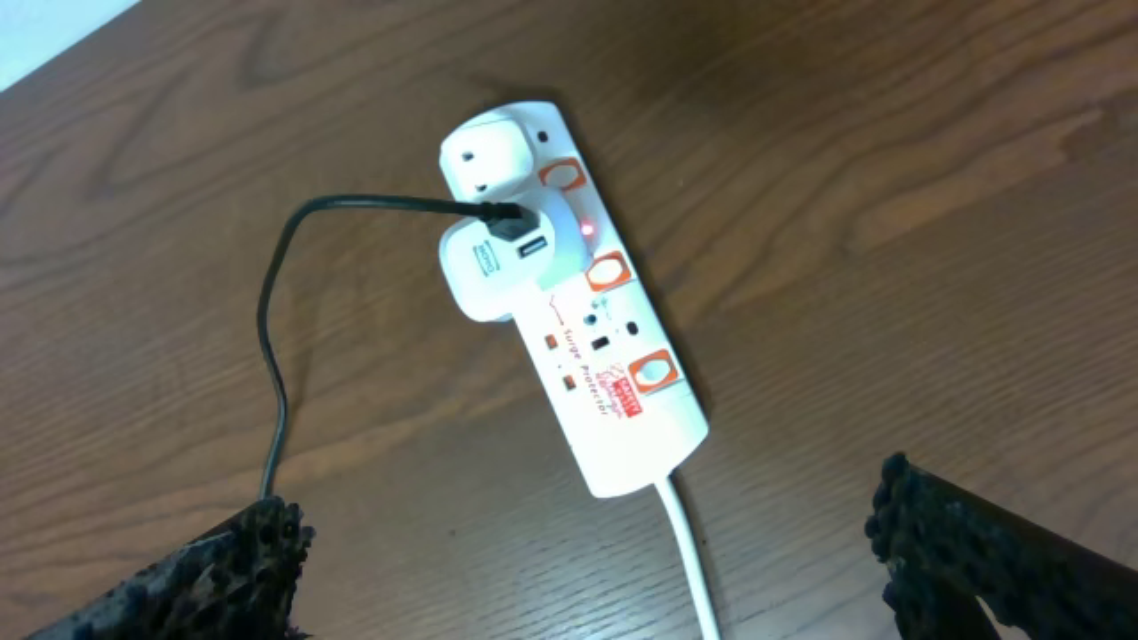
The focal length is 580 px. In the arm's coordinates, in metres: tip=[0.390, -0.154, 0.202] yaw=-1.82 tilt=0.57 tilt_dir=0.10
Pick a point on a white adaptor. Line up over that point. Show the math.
White adaptor: pixel (555, 281)
Where the gripper would land: (647, 429)
Error right in the image ≈ -0.038 m
Error up in the image ≈ 0.068 m
Image right, in the arm's axes = (cos(yaw), sin(yaw)) = (cos(-1.82), sin(-1.82)) = (-0.247, -0.969)
Image up, in the arm's axes = (-sin(yaw), cos(yaw)) = (0.969, -0.247)
Move = error right × image right + error up × image up = -0.038 × (-0.247, -0.969) + 0.068 × (0.969, -0.247) = (0.075, 0.020) m
Target = tip + move = (0.390, -0.154) + (0.075, 0.020) = (0.465, -0.134) m
Distance to move = √(0.075² + 0.020²) = 0.078 m
Lined up to begin with (within 0.02 m)? 0.078 ≥ 0.02, so no
